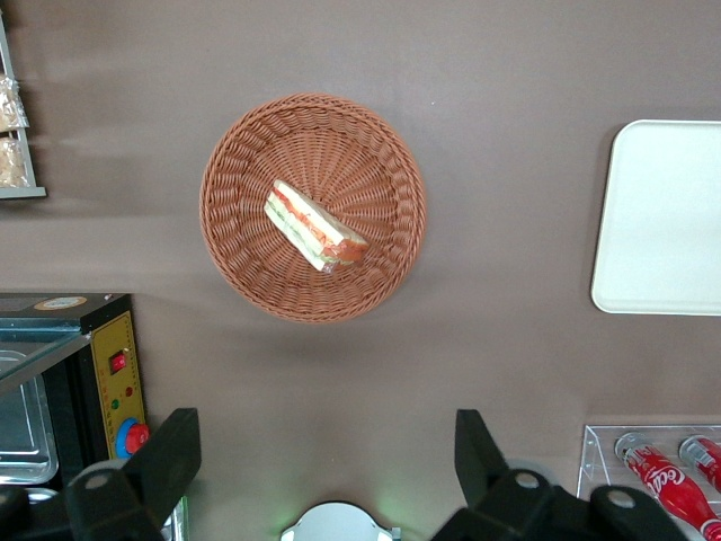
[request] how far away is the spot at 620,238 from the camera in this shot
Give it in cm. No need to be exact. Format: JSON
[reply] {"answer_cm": 61}
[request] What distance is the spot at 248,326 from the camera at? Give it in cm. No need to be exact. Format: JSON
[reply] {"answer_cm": 66}
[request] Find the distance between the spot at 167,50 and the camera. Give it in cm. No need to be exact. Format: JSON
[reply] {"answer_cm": 57}
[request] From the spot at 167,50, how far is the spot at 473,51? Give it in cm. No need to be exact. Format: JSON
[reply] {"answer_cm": 40}
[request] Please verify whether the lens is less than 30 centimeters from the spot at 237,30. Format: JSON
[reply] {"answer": false}
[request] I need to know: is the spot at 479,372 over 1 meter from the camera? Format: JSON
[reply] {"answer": false}
